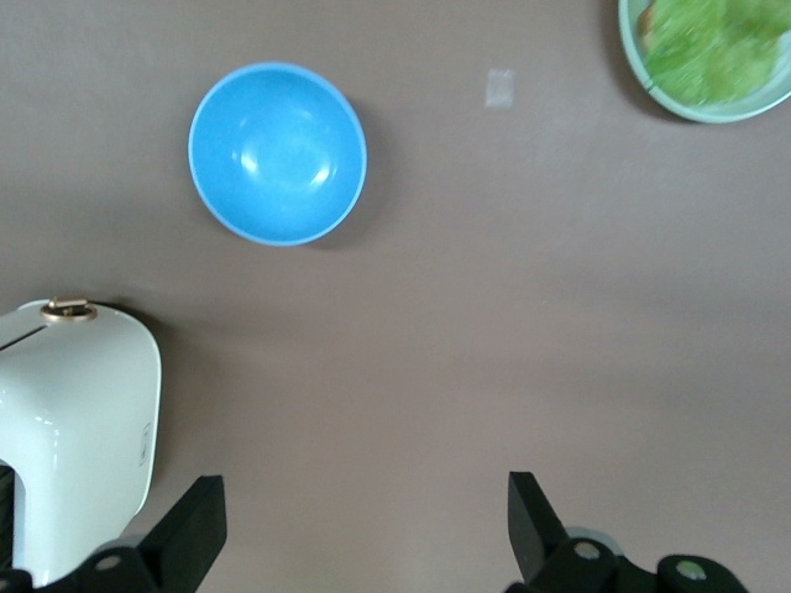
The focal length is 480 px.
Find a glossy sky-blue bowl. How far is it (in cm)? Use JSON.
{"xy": [276, 153], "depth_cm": 40.7}
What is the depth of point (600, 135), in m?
0.43
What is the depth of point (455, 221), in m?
0.44
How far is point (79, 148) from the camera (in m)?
0.41
